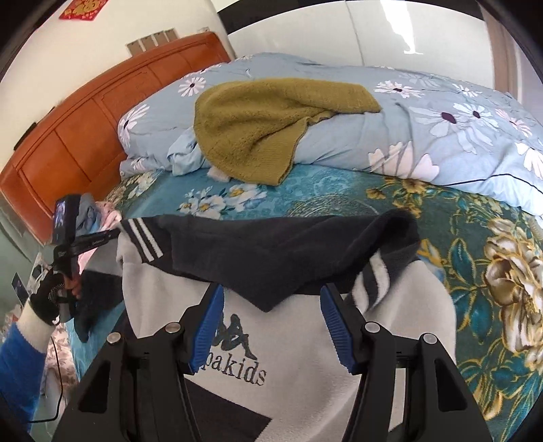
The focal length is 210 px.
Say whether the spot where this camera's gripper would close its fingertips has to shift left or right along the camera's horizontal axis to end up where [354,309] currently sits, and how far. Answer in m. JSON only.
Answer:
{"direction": "right", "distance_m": 0.039}

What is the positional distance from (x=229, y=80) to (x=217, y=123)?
0.701 metres

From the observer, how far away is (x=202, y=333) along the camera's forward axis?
3.02 inches

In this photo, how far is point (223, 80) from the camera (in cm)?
84.1

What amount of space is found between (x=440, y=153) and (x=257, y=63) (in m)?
1.186

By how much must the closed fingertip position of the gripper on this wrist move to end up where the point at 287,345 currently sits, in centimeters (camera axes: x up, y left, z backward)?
(-7.1, -1.5, -5.1)

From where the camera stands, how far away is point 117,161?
836mm

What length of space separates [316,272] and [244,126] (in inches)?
13.60

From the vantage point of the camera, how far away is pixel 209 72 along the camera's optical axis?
86.0 cm

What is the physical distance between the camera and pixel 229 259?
9.36 inches

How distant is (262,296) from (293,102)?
405 millimetres

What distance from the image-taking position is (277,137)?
397 millimetres

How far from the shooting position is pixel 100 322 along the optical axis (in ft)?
0.979

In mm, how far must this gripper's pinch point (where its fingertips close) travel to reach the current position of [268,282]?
82

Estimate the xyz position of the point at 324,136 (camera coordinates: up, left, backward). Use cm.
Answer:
(18.5, -10.3, -35.7)

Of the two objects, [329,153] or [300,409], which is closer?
[300,409]

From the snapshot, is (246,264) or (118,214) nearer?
(246,264)

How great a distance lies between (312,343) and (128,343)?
0.514 ft

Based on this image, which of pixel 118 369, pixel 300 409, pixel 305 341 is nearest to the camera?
pixel 118 369

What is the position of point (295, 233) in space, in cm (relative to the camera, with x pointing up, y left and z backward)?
(0.1, -3.0, -25.2)

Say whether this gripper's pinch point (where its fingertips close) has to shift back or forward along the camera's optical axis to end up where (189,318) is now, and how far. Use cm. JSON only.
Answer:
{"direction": "back", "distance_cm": 4.7}

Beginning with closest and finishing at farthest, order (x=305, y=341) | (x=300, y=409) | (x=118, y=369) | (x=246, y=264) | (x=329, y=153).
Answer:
(x=118, y=369), (x=300, y=409), (x=305, y=341), (x=246, y=264), (x=329, y=153)

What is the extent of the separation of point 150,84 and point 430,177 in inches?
53.70

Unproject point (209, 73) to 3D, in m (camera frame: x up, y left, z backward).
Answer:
(0.865, 0.328, -0.847)

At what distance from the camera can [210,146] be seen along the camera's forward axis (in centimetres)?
42.6

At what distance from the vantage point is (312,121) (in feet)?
1.273
